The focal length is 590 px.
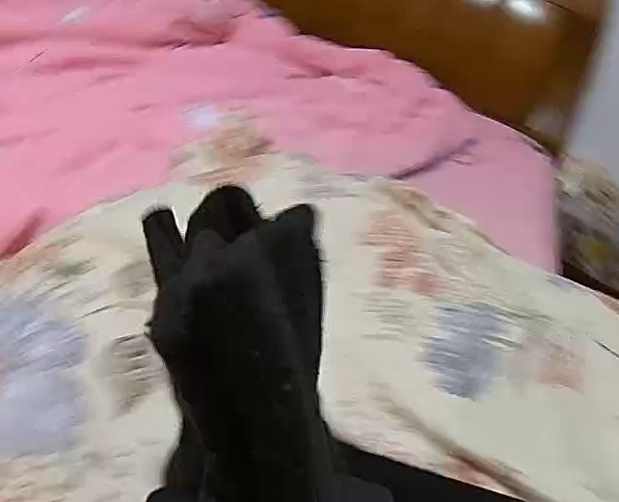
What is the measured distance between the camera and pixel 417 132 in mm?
1127

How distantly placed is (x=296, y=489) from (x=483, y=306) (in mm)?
405

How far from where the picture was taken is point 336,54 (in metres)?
1.404

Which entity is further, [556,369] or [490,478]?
[556,369]

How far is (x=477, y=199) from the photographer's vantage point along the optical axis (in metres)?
1.013

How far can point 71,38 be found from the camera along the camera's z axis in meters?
1.016

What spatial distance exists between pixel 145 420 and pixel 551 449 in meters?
0.244

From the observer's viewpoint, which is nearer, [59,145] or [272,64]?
[59,145]

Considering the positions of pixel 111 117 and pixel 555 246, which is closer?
pixel 111 117

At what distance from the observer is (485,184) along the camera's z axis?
110.4 centimetres

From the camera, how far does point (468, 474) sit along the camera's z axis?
308 mm

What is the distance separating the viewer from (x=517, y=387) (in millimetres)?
384

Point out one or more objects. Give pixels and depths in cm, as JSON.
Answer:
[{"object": "black pants", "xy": [247, 353], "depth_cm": 8.6}]

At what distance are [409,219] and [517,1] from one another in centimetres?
123.2

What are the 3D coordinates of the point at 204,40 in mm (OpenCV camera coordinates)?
(-229, -476, 1272)

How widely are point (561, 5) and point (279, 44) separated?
32.41 inches

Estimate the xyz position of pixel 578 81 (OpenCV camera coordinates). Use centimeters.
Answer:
(79.1, -50.5, 157.4)

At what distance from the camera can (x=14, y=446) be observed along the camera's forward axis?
0.246 metres
